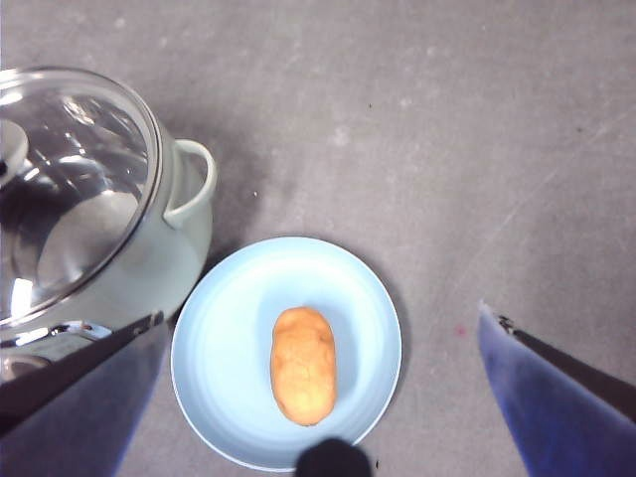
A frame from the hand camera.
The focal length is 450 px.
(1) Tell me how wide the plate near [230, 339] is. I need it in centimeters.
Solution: 20.0 cm
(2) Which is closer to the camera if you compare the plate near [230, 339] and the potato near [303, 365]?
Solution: The potato
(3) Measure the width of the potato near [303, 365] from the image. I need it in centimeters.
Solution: 5.2 cm
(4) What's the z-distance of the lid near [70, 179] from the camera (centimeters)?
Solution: 45.8 cm
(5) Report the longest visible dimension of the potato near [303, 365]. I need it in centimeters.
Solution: 9.2 cm
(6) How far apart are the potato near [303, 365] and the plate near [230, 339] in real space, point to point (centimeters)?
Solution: 9.8 cm
